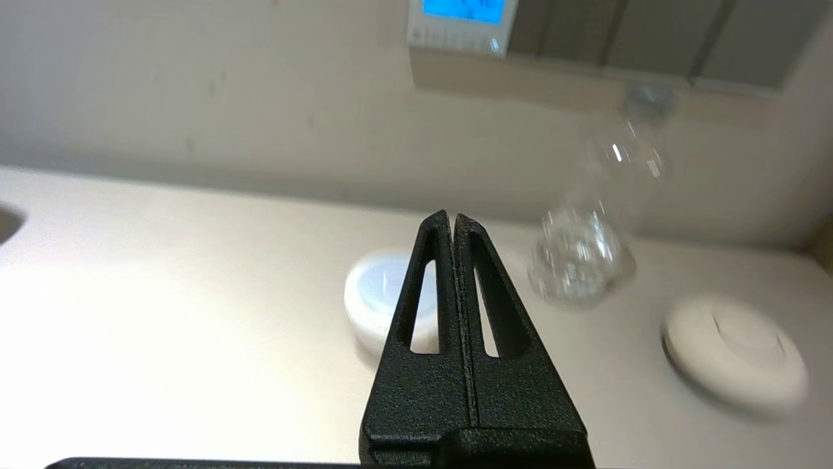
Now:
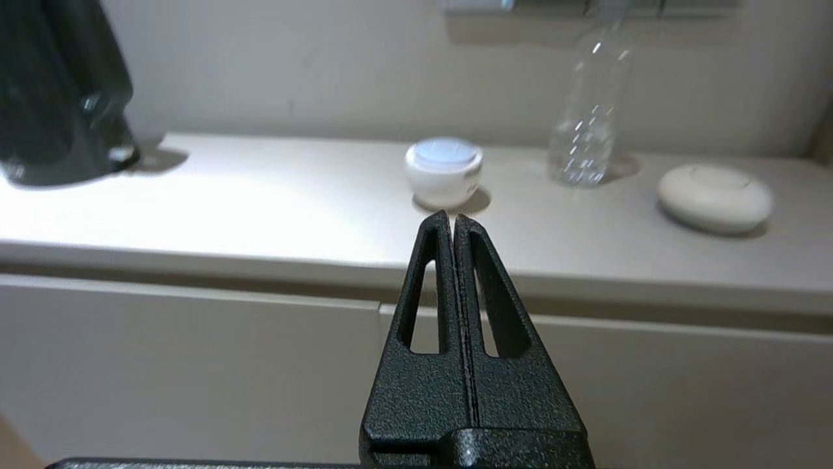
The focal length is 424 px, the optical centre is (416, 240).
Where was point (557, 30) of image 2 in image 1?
[557, 86]
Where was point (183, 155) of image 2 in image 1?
[18, 218]
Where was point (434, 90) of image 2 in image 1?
[388, 140]
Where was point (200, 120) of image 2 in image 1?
[50, 144]
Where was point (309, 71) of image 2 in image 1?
[212, 99]
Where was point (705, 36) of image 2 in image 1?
[733, 116]
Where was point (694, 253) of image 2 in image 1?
[716, 444]
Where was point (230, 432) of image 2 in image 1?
out of view
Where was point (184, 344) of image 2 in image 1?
out of view
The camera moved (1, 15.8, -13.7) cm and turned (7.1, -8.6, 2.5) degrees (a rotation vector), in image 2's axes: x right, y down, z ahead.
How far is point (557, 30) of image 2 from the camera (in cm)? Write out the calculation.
Match in image 1: (557, 86)
Lens distortion: small
With the camera's turn undone = (557, 86) rotated by (-7.1, 8.6, -2.5) degrees = (619, 128)
Parallax in y = 128 - 30 = 98 px
Pixels from centre = 128 - 240 = -112 px
Depth = (focal length × move down - pixels from centre × move ahead) / parallax = (424 × 15.8 - (-112) × (-13.7)) / 98 = (6699.2 - 1534.4) / 98 = 5164.8 / 98 = 52.7 cm
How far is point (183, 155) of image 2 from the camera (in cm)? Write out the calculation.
Match in image 1: (18, 218)
Lens distortion: small
With the camera's turn undone = (18, 218) rotated by (-7.1, 8.6, -2.5) degrees = (123, 284)
Parallax in y = 284 - 155 = 129 px
Pixels from centre = 284 - 240 = 44 px
Depth = (focal length × move down - pixels from centre × move ahead) / parallax = (424 × 15.8 - 44 × (-13.7)) / 129 = (6699.2 - (-602.8)) / 129 = 7302 / 129 = 56.6 cm
